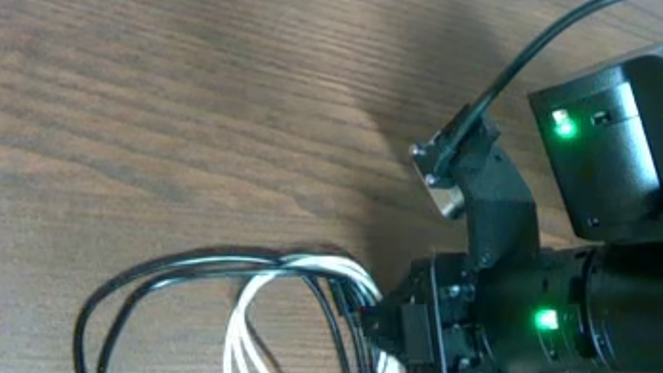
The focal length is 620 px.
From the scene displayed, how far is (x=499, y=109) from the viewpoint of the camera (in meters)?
0.45

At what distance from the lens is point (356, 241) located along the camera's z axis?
0.39 meters

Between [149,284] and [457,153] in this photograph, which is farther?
[149,284]

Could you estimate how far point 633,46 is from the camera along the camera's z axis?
0.52 metres

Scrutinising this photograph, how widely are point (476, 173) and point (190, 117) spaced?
16.9 centimetres

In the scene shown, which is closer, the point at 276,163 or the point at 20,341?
the point at 20,341

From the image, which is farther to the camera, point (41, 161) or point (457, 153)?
point (41, 161)

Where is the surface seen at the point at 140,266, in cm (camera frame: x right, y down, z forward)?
(-9.9, 4.3, 33.9)

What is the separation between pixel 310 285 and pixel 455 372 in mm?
130

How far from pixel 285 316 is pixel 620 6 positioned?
1.309 feet

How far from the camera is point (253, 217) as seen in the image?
0.37 metres

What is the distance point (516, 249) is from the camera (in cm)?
28.5

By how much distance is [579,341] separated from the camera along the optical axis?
0.740 feet

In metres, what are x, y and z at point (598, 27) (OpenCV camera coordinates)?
(0.227, -0.135, 0.508)

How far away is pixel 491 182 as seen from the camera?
0.29m

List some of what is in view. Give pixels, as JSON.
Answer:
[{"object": "white cable", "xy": [235, 364]}, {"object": "black cable", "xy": [83, 356]}]

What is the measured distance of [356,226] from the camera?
0.39 m

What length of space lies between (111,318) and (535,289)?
21.3 centimetres
